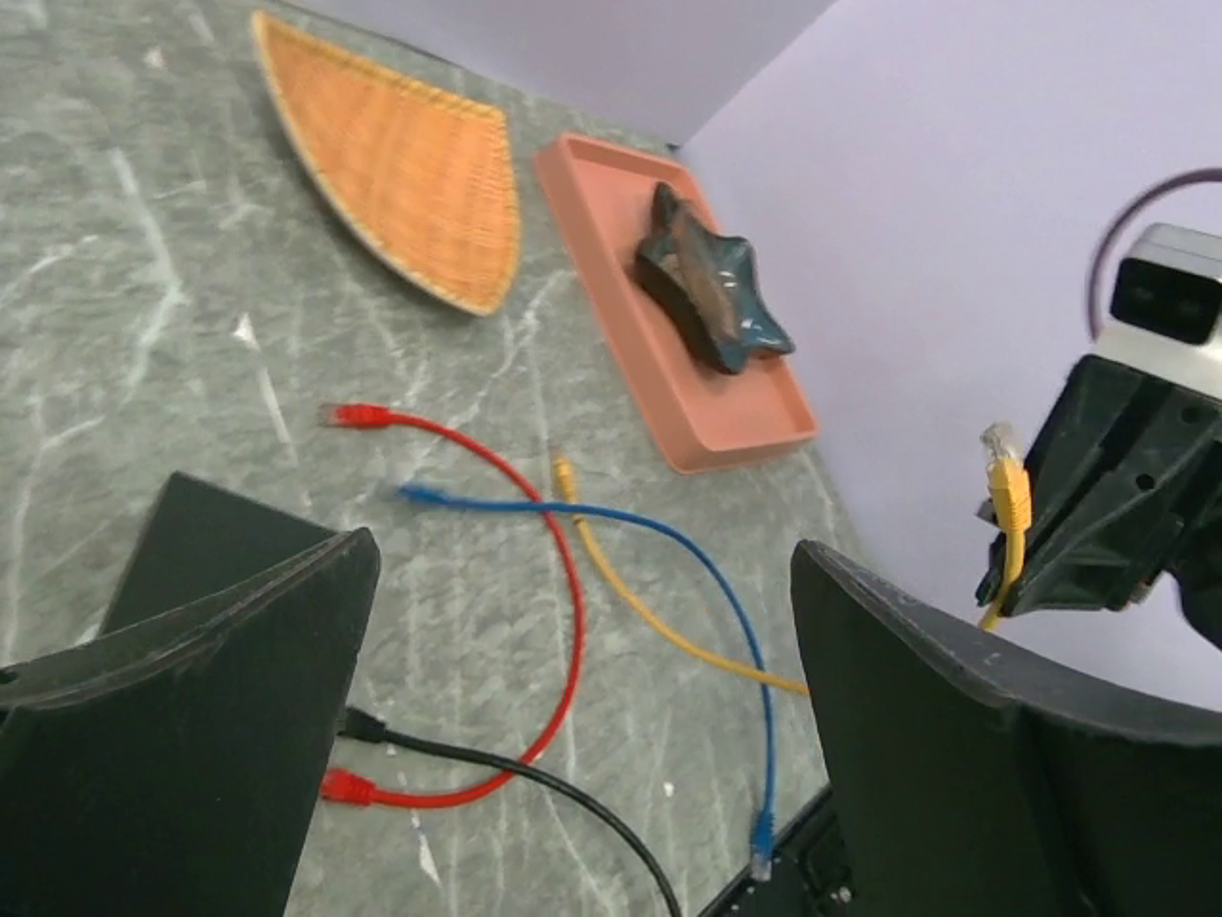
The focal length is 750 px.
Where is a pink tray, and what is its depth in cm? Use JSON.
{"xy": [749, 415], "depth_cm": 74.3}
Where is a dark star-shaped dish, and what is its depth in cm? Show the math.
Location: (697, 272)
Edge pixels: (651, 207), (761, 352)
Apparent size = √((761 − 651)² + (352 − 207)²) = 182 px
Real size ≈ 17.7 cm
Distance = focal length × real size / apparent size = 750 × 17.7 / 182 = 72.9 cm
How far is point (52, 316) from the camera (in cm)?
35.7
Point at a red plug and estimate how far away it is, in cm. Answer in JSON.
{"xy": [333, 415], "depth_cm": 43.7}
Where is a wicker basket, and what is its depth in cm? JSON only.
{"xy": [409, 161], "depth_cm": 56.7}
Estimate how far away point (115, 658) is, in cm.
8.4
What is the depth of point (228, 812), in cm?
9.4
